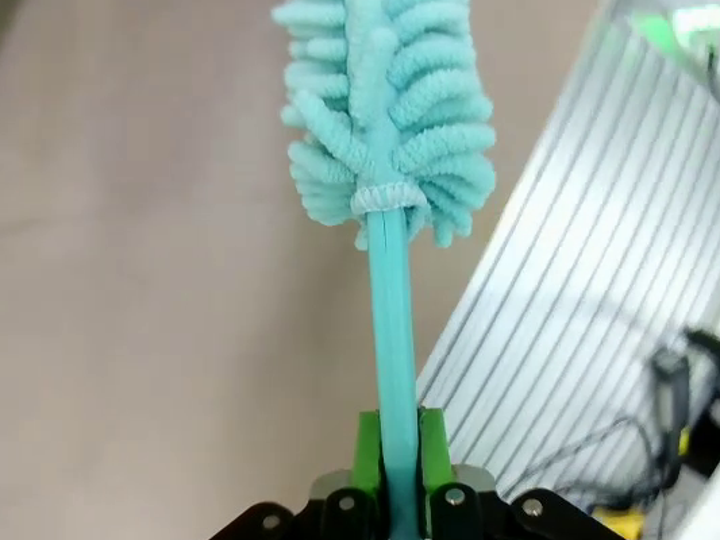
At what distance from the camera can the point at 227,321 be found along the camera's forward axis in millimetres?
339

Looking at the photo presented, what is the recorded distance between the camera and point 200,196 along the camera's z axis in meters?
0.321

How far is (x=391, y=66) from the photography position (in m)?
0.110

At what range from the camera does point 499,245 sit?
508 millimetres

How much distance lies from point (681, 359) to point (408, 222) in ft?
1.902

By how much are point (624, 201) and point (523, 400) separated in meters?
0.266

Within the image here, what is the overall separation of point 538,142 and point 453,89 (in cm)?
26.7

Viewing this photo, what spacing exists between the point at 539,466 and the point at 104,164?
0.578 metres

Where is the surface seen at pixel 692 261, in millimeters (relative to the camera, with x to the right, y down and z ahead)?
(441, -18, 550)

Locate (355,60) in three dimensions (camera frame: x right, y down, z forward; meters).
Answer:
(-0.001, -0.049, 0.108)

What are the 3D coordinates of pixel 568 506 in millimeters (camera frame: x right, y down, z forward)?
(45, 51, 91)

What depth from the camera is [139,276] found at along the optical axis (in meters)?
0.325

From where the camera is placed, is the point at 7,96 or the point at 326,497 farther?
the point at 7,96

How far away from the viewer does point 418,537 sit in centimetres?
11.6

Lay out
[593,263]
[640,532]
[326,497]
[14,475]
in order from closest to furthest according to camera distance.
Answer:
[326,497]
[14,475]
[593,263]
[640,532]

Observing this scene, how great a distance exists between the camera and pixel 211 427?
0.352m

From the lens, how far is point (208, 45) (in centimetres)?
30.2

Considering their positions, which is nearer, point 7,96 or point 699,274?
point 7,96

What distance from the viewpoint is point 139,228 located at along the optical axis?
31.9 centimetres

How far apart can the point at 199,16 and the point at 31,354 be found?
0.281m

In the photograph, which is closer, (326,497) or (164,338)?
(326,497)

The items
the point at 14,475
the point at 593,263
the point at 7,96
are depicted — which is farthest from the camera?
the point at 593,263

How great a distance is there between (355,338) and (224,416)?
11.7cm
